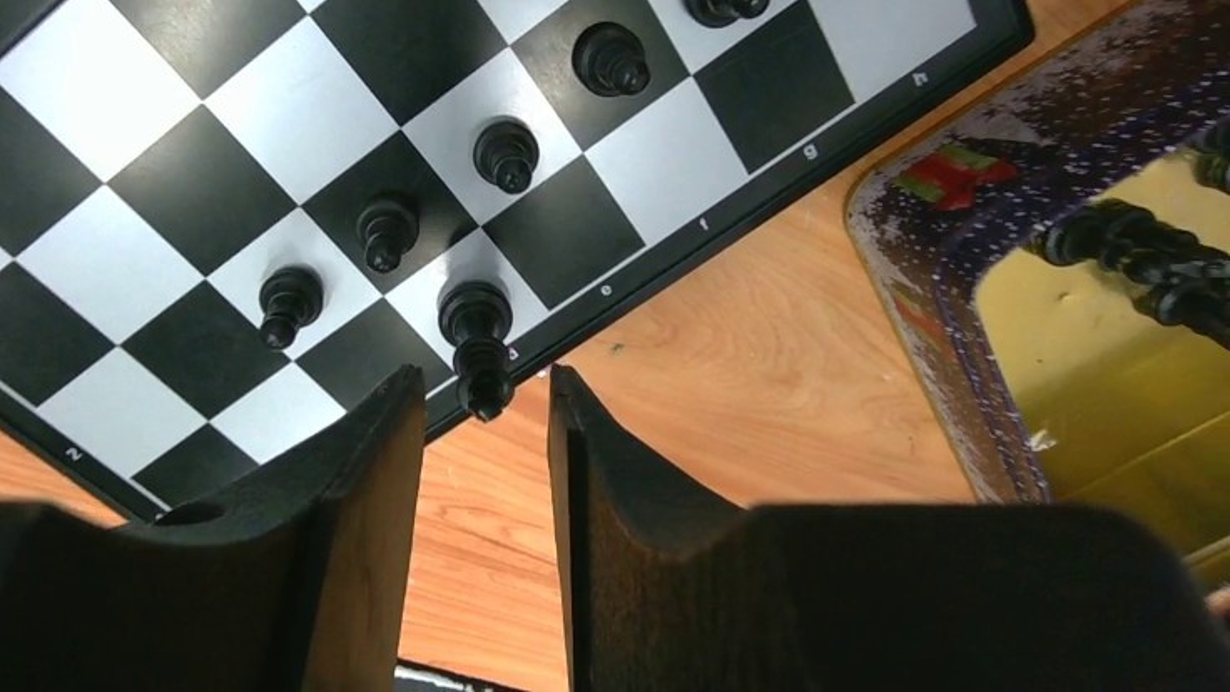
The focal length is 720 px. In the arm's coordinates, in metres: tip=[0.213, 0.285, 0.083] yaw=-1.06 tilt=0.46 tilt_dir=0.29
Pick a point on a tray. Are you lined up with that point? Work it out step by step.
Tray: at (1100, 358)
Where the gripper would land: (475, 304)
Offset right in the image ≈ 0.216 m
Offset up in the image ≈ -0.042 m
Image right, in the arm's axes = (cos(yaw), sin(yaw)) = (cos(-1.06), sin(-1.06)) = (0.489, -0.872)
Image up, in the arm's axes = (-sin(yaw), cos(yaw)) = (0.872, 0.489)
Move = offset right × image right + offset up × image up = 0.216 × (0.489, -0.872) + (-0.042) × (0.872, 0.489) = (0.069, -0.209) m
Goal = tip + move = (0.213, 0.285) + (0.069, -0.209) = (0.282, 0.076) m
Length of the move = √(0.069² + (-0.209)²) = 0.220 m
Lined up (within 0.02 m)? 0.220 ≥ 0.02, so no
